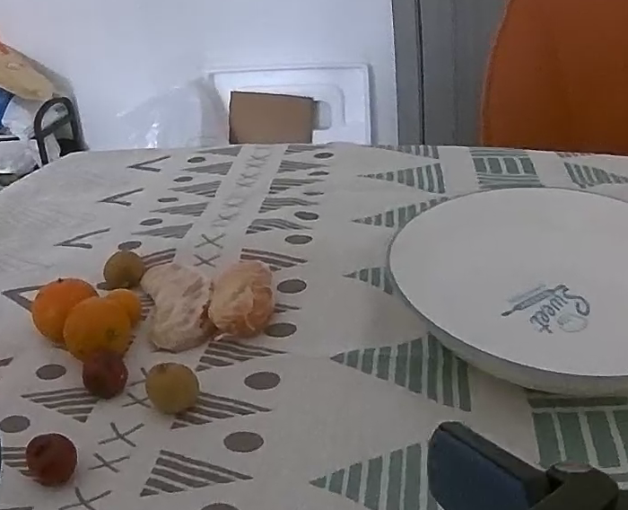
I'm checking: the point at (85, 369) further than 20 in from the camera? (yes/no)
no
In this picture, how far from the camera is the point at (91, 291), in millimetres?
around 389 mm
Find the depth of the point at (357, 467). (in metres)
around 0.290 m
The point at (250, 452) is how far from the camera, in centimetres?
around 30.2 cm
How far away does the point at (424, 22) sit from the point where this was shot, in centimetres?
around 169.2 cm
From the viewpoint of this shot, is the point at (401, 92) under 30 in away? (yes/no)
no
